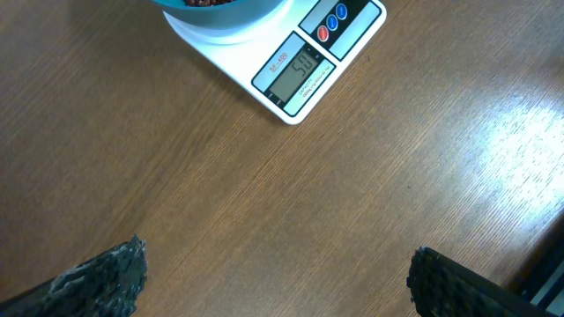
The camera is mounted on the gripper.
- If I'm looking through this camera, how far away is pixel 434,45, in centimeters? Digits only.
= 29.4
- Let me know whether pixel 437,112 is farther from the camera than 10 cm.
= Yep
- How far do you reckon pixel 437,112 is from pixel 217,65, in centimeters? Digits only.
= 22.8
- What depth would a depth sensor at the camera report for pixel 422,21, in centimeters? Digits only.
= 29.7
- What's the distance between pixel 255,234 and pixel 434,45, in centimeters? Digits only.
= 26.9
